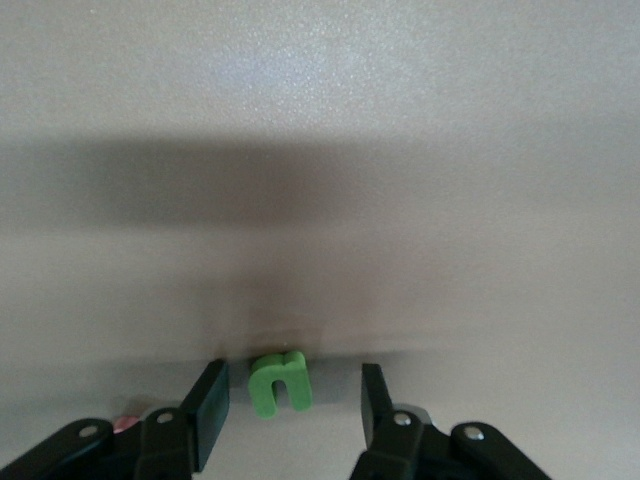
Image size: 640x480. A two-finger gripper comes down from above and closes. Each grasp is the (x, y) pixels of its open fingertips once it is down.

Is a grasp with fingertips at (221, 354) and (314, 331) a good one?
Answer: No

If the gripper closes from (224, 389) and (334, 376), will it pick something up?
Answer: Yes

